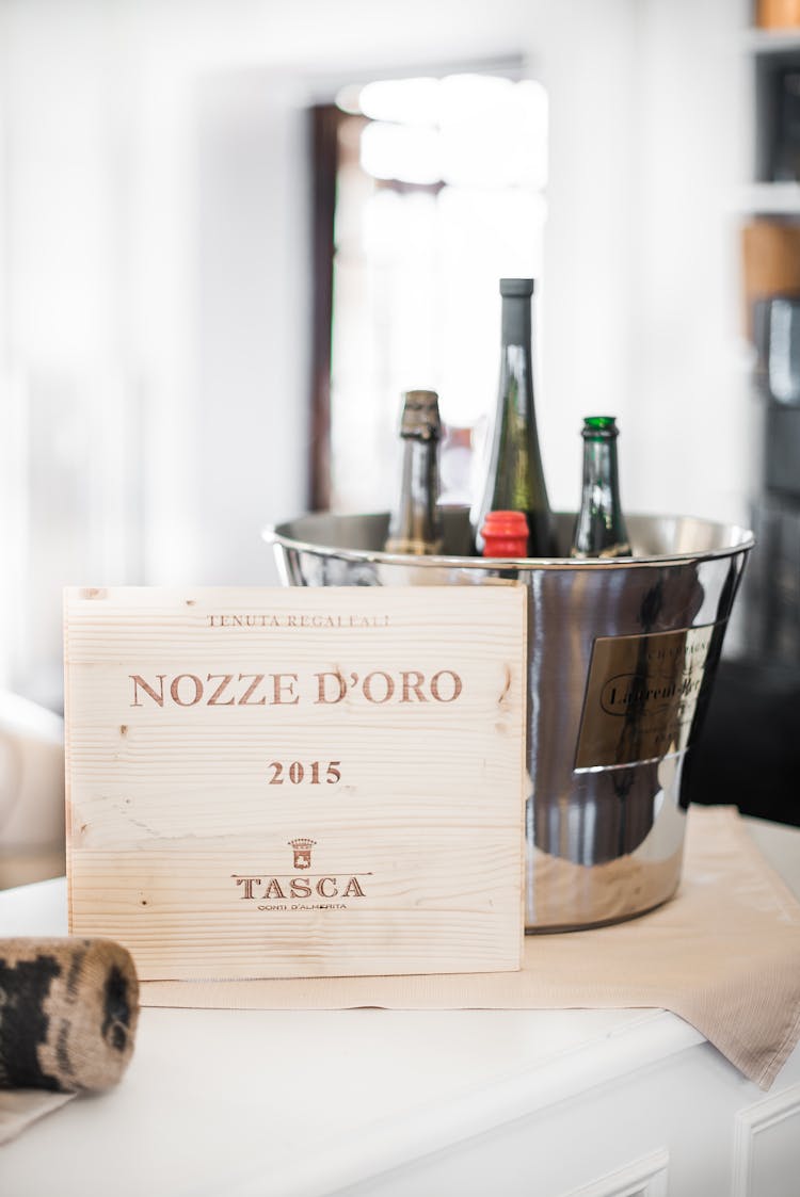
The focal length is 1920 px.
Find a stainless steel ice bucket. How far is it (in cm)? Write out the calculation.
Position in the image: (581, 689)
Opposite edges: (462, 508), (678, 878)
Apparent size = √((678 - 462)² + (878 - 508)²) = 428 px
Real size ≈ 32.6 cm
Distance from the camera = focal length · real size / apparent size = 1920 · 32.6 / 428 = 146.2 cm
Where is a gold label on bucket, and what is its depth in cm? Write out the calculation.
Position in the image: (641, 696)
Opposite edges: (579, 769), (705, 625)
Apparent size = √((705 - 579)² + (769 - 625)²) = 191 px
Real size ≈ 14.4 cm
Distance from the camera = focal length · real size / apparent size = 1920 · 14.4 / 191 = 144.8 cm
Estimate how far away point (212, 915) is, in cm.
141.1
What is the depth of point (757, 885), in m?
1.623
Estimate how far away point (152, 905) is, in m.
1.405
